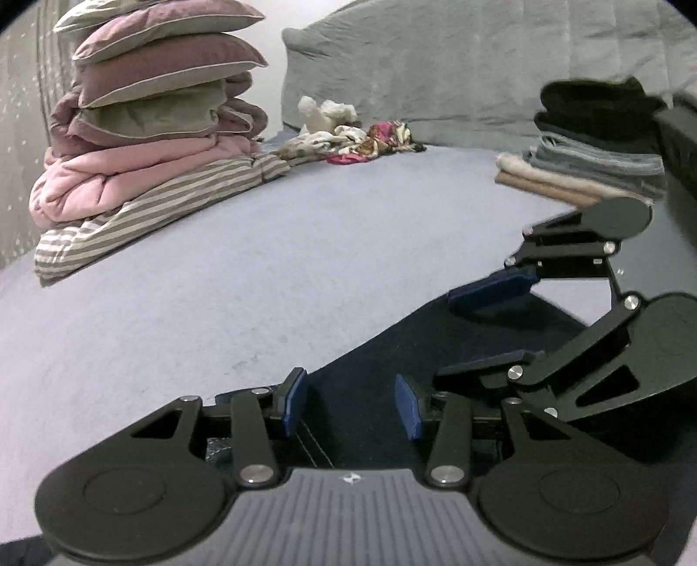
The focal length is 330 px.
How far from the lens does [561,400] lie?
3.89 inches

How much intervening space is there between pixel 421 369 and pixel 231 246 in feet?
1.155

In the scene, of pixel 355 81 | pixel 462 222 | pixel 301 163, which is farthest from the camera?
pixel 355 81

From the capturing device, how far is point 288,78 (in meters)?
1.351

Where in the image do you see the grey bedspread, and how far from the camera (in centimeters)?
(218,270), 37.5 centimeters

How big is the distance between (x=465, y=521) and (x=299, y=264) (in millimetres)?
331

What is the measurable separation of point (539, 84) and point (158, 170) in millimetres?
944

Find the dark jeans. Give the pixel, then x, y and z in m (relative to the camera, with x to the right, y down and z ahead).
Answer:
[392, 348], at (0.023, 0.028, 0.183)

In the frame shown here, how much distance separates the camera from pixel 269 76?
1673 mm

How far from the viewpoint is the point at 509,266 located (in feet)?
0.596

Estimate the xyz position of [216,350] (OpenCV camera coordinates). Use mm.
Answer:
(-112, 41, 252)

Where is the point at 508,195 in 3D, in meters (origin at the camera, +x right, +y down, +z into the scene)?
(0.266, -0.178, 0.488)

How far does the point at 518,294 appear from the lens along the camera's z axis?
0.182 m

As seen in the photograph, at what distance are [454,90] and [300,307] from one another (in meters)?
0.879

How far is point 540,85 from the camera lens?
593 mm

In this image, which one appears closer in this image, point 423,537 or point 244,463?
point 423,537

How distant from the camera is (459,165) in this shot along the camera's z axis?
2.212 ft

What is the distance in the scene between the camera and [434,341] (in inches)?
7.31
